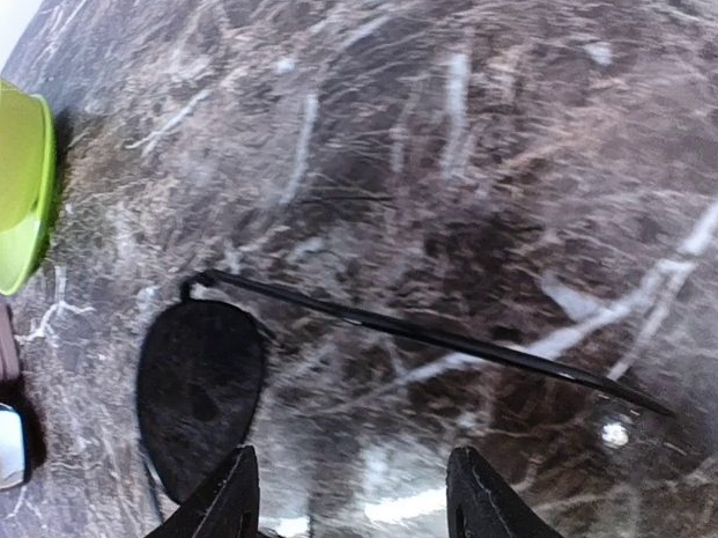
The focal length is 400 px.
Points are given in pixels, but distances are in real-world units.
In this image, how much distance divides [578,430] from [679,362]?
3.6 centimetres

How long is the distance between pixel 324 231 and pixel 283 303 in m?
0.029

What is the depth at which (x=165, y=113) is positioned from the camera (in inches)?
6.39

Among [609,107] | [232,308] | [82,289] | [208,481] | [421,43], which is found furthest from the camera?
[82,289]

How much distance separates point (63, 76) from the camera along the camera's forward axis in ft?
0.717

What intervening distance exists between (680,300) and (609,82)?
0.066 metres

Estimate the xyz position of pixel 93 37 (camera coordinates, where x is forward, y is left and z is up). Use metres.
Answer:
(0.204, 0.188, 0.164)

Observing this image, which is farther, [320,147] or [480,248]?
[320,147]

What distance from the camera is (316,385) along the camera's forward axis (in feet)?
0.422

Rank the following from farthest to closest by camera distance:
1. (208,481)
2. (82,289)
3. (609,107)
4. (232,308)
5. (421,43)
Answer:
(82,289), (232,308), (421,43), (609,107), (208,481)

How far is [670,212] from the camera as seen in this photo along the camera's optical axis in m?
0.087

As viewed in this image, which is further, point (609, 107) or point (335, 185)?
point (335, 185)

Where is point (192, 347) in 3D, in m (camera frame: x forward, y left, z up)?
(0.151, 0.068, -0.032)

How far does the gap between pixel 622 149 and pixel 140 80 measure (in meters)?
0.218

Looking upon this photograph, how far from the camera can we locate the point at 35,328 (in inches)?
8.66

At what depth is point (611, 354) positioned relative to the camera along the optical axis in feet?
0.307

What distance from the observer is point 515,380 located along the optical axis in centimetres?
10.4

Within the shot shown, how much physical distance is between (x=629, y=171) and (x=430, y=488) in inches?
4.45

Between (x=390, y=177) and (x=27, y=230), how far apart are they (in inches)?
10.57

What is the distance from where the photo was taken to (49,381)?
8.32 inches

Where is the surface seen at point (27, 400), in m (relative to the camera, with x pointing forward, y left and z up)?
(0.234, 0.272, -0.109)

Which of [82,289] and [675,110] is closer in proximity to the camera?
[675,110]

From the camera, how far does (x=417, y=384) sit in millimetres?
115
